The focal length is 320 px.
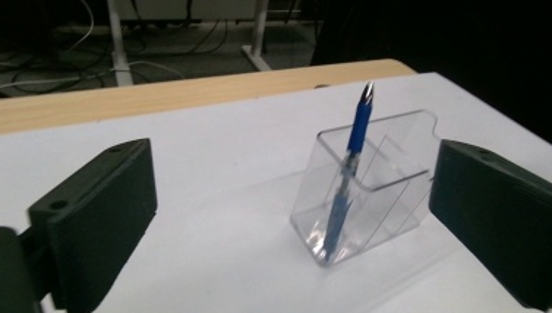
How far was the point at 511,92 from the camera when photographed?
0.786 metres

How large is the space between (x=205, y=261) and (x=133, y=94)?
282mm

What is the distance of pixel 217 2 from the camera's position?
155.9 centimetres

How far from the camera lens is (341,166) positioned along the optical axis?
0.216 m

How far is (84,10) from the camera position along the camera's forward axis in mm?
1564

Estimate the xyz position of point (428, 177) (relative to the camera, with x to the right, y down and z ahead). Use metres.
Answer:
(0.112, 0.016, 0.234)

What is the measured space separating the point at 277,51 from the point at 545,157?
1.725 meters

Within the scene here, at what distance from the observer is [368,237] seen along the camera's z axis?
26.2 centimetres

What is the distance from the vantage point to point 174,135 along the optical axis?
357 millimetres

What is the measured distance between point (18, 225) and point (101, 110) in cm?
18.6

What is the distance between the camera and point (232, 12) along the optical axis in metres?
1.636

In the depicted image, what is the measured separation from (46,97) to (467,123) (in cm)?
60.0

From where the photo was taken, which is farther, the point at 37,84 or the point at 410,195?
the point at 37,84

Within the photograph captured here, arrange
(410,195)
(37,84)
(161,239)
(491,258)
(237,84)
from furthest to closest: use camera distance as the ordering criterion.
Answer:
(37,84), (237,84), (161,239), (410,195), (491,258)

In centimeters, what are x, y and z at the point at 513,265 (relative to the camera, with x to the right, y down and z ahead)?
(5.5, 2.5, 7.4)

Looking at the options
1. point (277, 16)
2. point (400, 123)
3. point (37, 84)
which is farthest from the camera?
point (277, 16)

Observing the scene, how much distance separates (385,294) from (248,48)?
184.7 cm

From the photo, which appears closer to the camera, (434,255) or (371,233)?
(371,233)

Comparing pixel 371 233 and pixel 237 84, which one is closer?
pixel 371 233

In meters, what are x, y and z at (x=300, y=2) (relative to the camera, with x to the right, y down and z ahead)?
(0.185, -1.152, 2.334)

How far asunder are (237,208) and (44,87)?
1.516 m

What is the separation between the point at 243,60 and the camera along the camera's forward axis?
1.851 meters

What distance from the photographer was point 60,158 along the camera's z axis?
0.303m
